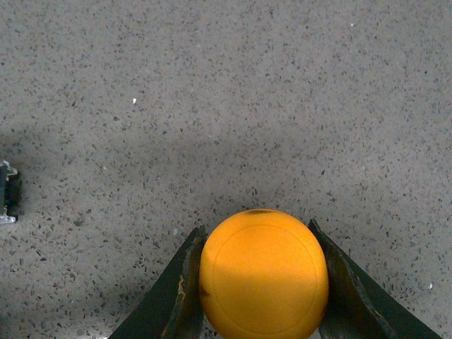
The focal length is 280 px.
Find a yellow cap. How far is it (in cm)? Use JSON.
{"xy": [264, 275], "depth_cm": 7.7}
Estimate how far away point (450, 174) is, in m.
0.188
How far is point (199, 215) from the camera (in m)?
0.162
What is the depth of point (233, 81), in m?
0.194
